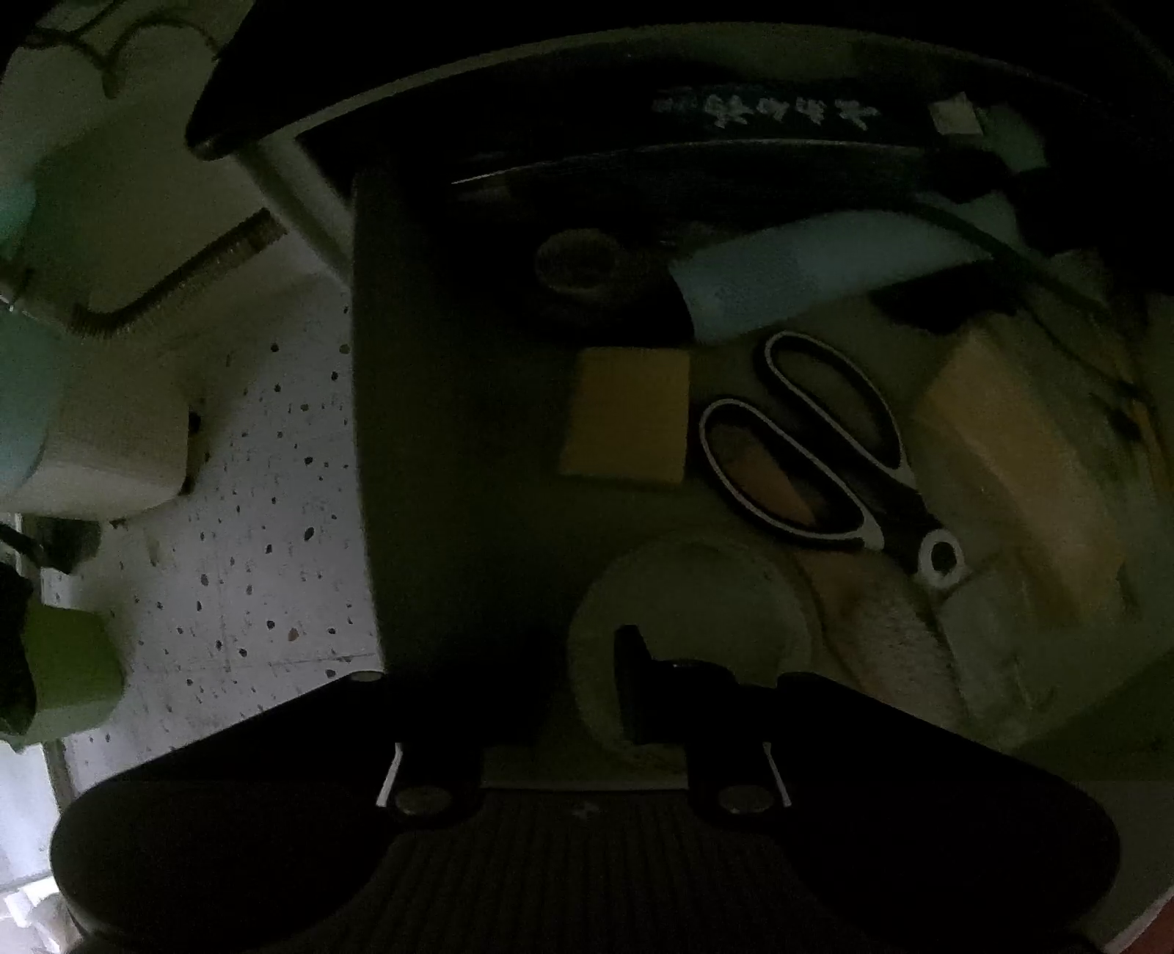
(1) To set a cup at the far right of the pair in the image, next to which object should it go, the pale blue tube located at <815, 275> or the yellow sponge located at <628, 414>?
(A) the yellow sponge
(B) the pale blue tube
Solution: B
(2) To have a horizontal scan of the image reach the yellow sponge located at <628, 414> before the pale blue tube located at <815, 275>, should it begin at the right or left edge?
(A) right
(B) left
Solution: B
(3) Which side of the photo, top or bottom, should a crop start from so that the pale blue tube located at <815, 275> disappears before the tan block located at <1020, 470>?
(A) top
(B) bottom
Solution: A
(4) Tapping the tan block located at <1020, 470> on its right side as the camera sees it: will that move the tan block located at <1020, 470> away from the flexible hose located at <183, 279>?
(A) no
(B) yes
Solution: A
